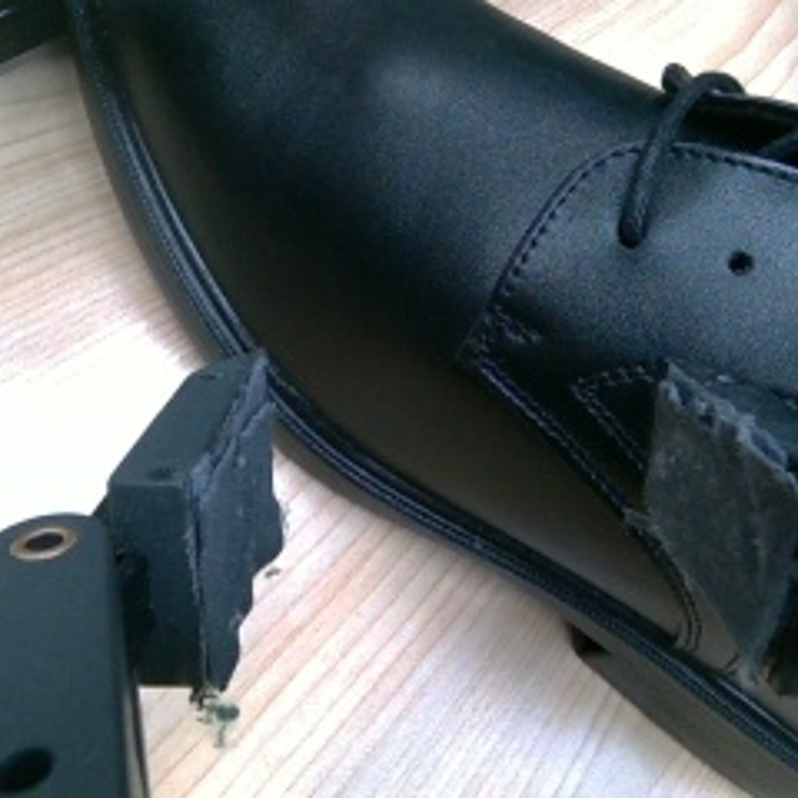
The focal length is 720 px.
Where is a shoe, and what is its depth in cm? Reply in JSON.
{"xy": [650, 320], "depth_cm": 9.7}
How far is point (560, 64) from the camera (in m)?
0.11
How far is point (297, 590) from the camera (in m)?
0.16
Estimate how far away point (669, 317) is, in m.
0.10
